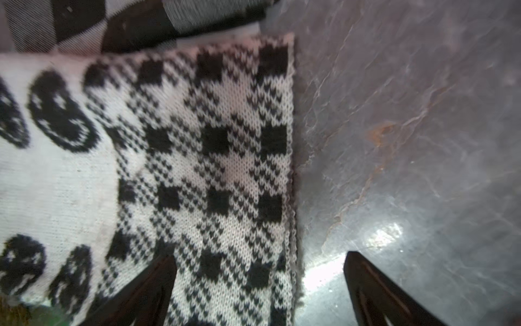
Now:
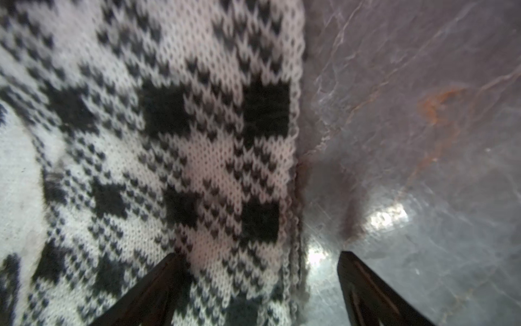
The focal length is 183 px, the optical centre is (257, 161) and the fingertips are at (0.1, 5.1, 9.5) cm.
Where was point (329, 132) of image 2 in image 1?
[314, 152]
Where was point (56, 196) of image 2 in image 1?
[128, 197]
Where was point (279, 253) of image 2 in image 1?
[283, 230]
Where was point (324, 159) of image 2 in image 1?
[311, 170]
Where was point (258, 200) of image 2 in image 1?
[269, 193]
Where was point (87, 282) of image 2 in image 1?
[146, 259]
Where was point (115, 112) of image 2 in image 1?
[185, 141]
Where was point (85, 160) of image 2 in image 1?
[157, 170]
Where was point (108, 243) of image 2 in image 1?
[163, 230]
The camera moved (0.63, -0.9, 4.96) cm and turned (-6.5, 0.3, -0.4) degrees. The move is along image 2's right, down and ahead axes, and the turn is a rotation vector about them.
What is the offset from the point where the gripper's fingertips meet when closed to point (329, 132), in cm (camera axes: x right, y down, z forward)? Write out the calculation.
In image 1: (314, 152)
Lens distortion: small, but non-square pixels can throw off triangulation
Depth ≈ 10.3 cm
Right of the camera = (x - centre x) × depth / focal length = (329 - 257) × 10.3 / 183 = 4.1 cm
Down from the camera = (y - centre y) × depth / focal length = (132 - 161) × 10.3 / 183 = -1.6 cm
From the fingertips = (right, down, depth) - fingertips = (4.1, -1.6, 10.3) - (0.1, 5.1, 9.5) = (4.0, -6.7, 0.8) cm
Would closing now pinch that exact spot? no
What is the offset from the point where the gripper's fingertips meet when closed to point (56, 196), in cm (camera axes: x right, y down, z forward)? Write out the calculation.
In image 1: (128, 197)
Lens distortion: small
With the camera's turn undone = (128, 197) rotated by (6.5, -0.3, 0.4) degrees = (128, 175)
Disparity in x = 128 - 56 = 72 px
Pixels from centre = 128 - 257 = -129 px
Depth = (focal length × move right - pixels from centre × move ahead) / disparity = (183 × 0.63 - (-129) × 4.96) / 72 = (115.29 - (-639.84)) / 72 = 755.13 / 72 = 10.5 cm
Right of the camera = (x - centre x) × depth / focal length = (56 - 257) × 10.5 / 183 = -11.5 cm
Down from the camera = (y - centre y) × depth / focal length = (196 - 161) × 10.5 / 183 = 2.0 cm
From the fingertips = (right, down, depth) - fingertips = (-11.5, 2.0, 10.5) - (0.1, 5.1, 9.5) = (-11.6, -3.1, 1.0) cm
Would closing now pinch that exact spot? no
